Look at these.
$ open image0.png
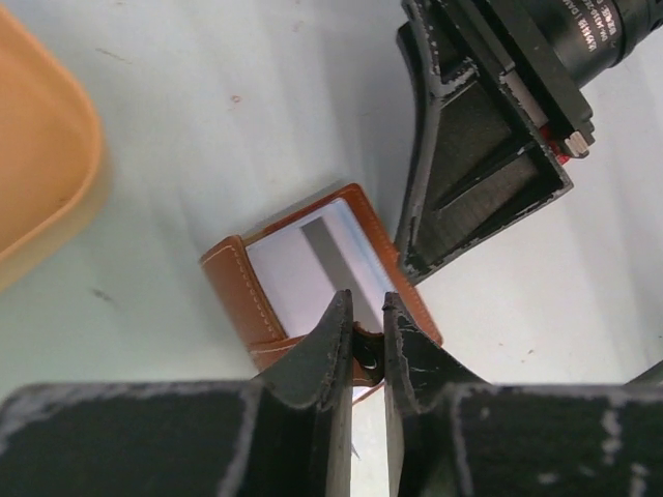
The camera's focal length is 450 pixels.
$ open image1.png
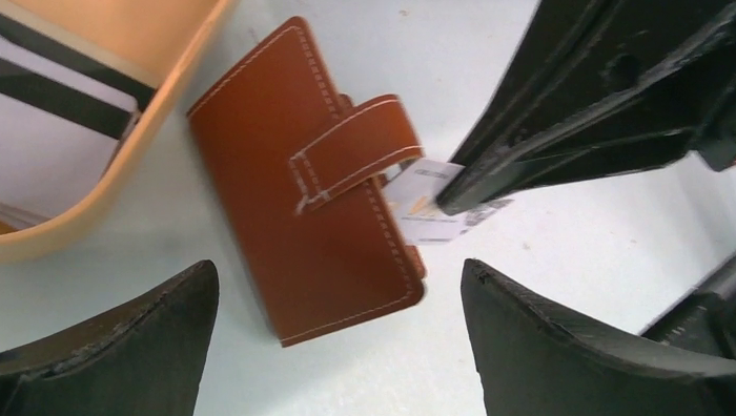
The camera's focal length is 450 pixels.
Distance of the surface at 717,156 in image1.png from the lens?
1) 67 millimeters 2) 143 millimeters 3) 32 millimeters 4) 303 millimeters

2) 143 millimeters

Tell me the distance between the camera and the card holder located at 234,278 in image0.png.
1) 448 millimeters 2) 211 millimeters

2) 211 millimeters

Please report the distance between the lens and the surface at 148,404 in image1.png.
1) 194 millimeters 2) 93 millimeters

2) 93 millimeters

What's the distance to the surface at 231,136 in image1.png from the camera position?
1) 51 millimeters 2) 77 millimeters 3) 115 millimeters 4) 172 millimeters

4) 172 millimeters

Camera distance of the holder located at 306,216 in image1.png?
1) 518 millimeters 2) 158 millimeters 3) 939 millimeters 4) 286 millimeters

2) 158 millimeters

